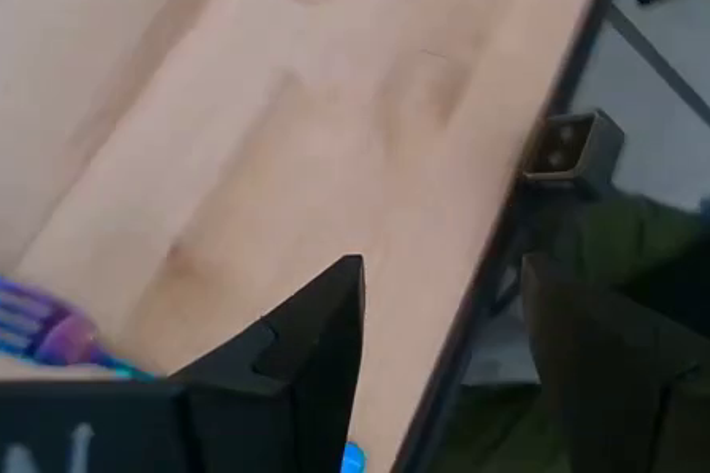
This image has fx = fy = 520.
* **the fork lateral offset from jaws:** 16 cm left.
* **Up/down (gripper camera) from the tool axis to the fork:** Down.
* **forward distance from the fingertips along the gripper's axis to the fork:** 7 cm.
